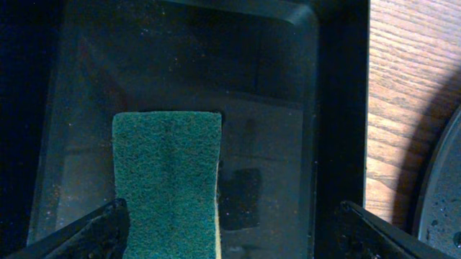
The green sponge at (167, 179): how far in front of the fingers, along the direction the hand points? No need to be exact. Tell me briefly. 1 inch or so.
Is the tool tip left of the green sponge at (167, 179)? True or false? False.
